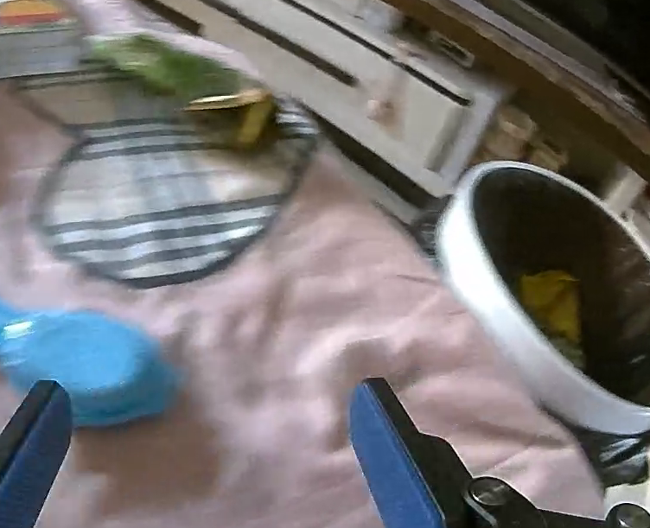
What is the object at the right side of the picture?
A lined trash bin
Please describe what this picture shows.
The picture shows a blurry, tilted view of a surface covered with pink cloth, on which a striped mat and a bright blue item rest, with a white container and drawers nearby and gripper fingers in the foreground.
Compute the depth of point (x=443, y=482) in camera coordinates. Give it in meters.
0.084 m from the camera.
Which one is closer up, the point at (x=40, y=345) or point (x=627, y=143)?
The point at (x=40, y=345) is closer.
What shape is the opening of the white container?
The opening of the container is round.
